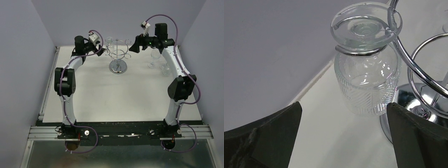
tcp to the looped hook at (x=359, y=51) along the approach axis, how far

approximately 12 mm

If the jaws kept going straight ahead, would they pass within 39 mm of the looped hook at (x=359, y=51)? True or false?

false

